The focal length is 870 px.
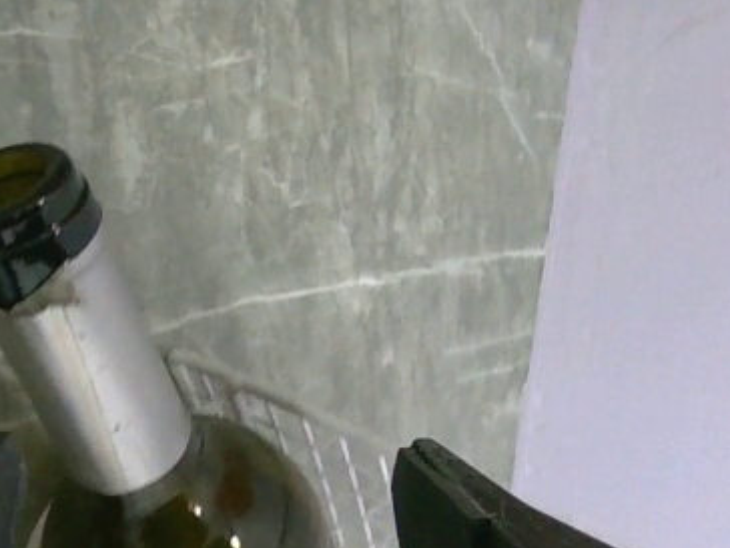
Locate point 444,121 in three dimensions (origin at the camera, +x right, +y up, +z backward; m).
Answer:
(0.029, 0.057, -0.344)

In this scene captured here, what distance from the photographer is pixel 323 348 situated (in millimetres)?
322

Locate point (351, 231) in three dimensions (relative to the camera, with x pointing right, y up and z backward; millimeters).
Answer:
(-6, 15, -315)

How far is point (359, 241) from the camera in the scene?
321 millimetres

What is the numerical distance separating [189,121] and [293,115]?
43 mm

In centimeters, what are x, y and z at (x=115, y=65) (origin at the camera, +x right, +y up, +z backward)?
(-6.2, 5.1, -21.2)

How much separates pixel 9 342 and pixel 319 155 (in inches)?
6.01

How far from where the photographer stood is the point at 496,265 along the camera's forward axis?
1.367 feet

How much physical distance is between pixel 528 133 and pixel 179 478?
0.27m

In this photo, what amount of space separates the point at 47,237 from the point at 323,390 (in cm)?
20.0

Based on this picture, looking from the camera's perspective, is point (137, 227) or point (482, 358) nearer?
point (137, 227)

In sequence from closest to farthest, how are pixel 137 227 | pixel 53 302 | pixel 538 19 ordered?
pixel 53 302 → pixel 137 227 → pixel 538 19

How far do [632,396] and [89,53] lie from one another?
34.8 centimetres

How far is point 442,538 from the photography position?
0.369ft

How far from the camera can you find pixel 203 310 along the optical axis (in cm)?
26.3

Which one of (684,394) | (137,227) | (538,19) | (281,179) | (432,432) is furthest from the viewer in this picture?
(684,394)

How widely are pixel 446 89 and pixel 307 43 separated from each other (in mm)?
84

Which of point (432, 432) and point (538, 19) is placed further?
point (432, 432)

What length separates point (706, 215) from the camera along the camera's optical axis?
41.3 cm

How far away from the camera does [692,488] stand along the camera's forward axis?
0.46m

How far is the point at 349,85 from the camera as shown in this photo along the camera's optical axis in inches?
11.40

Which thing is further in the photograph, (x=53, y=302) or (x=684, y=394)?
(x=684, y=394)

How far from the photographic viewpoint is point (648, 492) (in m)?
0.48
